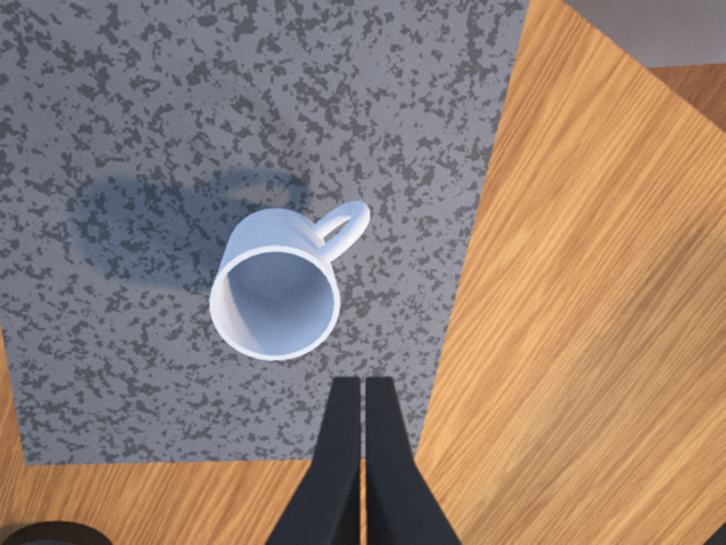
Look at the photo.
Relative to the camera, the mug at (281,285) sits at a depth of 30.5 centimetres.
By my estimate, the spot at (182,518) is 37.7 centimetres from the camera.
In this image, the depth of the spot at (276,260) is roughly 29.7 centimetres.
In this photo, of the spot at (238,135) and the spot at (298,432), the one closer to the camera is the spot at (238,135).
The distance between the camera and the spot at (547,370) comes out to 38.5 centimetres.
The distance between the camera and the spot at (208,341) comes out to 31.6 centimetres.
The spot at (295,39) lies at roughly 25.2 centimetres from the camera.
